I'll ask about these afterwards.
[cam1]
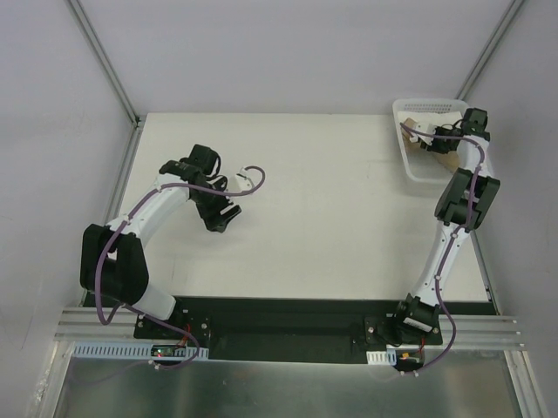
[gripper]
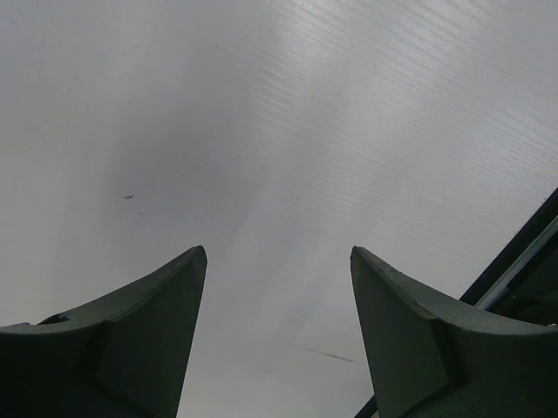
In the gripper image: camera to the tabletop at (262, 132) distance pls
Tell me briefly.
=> It's roughly 214 mm from the lens.
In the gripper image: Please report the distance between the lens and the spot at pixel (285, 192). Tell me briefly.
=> Estimated at 233 mm.
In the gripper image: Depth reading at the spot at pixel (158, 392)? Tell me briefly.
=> That's 97 mm.
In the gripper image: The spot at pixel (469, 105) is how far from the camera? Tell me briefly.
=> The spot at pixel (469, 105) sits about 208 mm away.
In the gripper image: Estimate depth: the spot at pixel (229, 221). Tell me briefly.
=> Somewhere near 243 mm.
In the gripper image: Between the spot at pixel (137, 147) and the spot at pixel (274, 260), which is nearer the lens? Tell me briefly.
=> The spot at pixel (137, 147) is closest.
